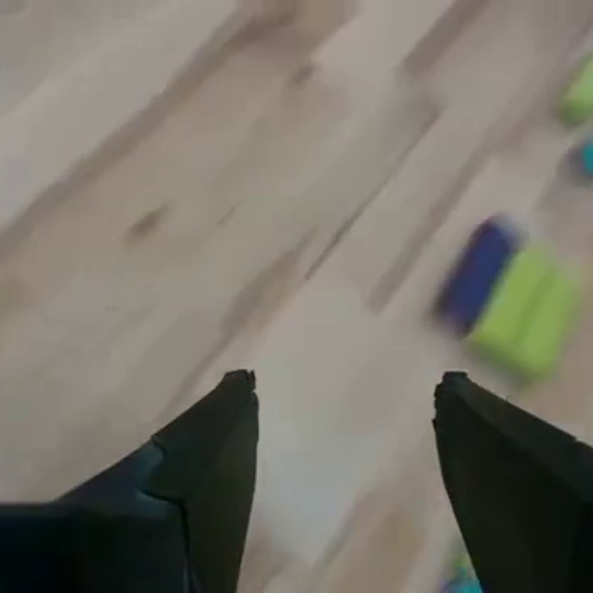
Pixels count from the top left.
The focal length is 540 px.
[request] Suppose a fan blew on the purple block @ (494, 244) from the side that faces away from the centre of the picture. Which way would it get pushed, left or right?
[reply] left
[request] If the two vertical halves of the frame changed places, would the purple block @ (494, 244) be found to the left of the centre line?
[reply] yes
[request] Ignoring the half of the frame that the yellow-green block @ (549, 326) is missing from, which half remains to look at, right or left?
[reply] right
